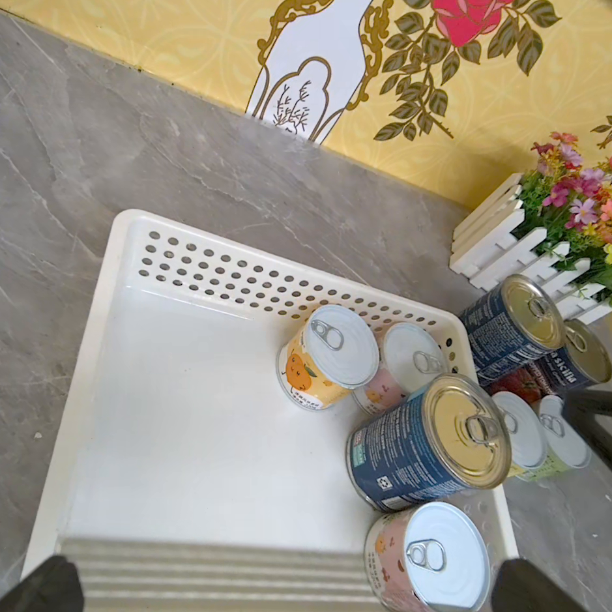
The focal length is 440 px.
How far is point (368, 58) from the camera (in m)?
0.56
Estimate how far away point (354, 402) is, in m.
0.44
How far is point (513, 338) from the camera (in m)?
0.44
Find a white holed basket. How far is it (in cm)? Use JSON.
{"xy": [208, 519], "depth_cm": 33.4}
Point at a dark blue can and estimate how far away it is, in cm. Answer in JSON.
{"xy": [513, 323], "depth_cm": 43.9}
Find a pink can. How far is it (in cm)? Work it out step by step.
Position in the image: (426, 556)
Edge pixels: (365, 559), (488, 559)
Apparent span = 488 − 365 = 123 px
Real span ≈ 9.6 cm
Depth = focal length × real span ÷ apparent span = 440 × 9.6 ÷ 123 = 34.3 cm
